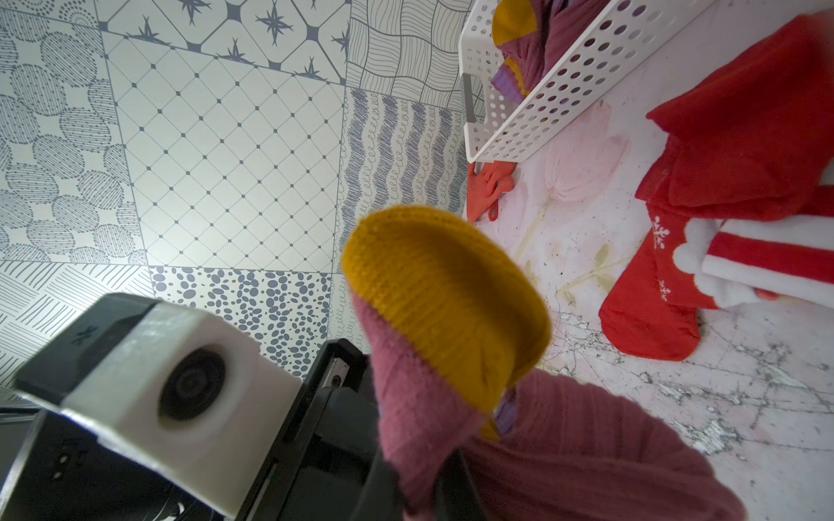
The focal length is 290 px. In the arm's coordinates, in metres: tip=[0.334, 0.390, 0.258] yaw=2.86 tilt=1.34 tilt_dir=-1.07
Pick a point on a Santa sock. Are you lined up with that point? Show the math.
Santa sock: at (650, 328)
Going straight down, the gripper lands at: (414, 421)
Gap right in the picture ≈ -0.077 m (measured parallel to the ground, though from here the point appears right of the landing spot)
Gap up in the picture ≈ 0.038 m
Picture right, in the arm's axes = (cos(yaw), sin(yaw)) = (cos(2.86), sin(2.86)) = (-0.961, 0.278)
Picture up, in the arm's axes = (-sin(yaw), cos(yaw)) = (-0.278, -0.961)
Move = gap right * picture right + gap up * picture up = -0.077 * (-0.961, 0.278) + 0.038 * (-0.278, -0.961) = (0.063, -0.058) m
New position = tip + move = (0.334, 0.390) + (0.063, -0.058) = (0.397, 0.332) m
Length of the move = sqrt(0.063^2 + (-0.058)^2) = 0.086 m
Lined up (within 0.02 m)? 0.086 >= 0.02, so no
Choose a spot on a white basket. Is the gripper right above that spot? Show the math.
White basket: at (632, 26)
Going straight down, the gripper lands at: (414, 421)
Gap right in the picture ≈ -0.007 m (measured parallel to the ground, though from here the point appears right of the landing spot)
Gap up in the picture ≈ 0.249 m
Picture right, in the arm's axes = (cos(yaw), sin(yaw)) = (cos(2.86), sin(2.86)) = (-0.961, 0.278)
Picture up, in the arm's axes = (-sin(yaw), cos(yaw)) = (-0.278, -0.961)
Move = gap right * picture right + gap up * picture up = -0.007 * (-0.961, 0.278) + 0.249 * (-0.278, -0.961) = (-0.062, -0.241) m
New position = tip + move = (0.334, 0.390) + (-0.062, -0.241) = (0.272, 0.149) m
Length of the move = sqrt((-0.062)^2 + (-0.241)^2) = 0.249 m
Lined up (within 0.02 m)? 0.249 >= 0.02, so no
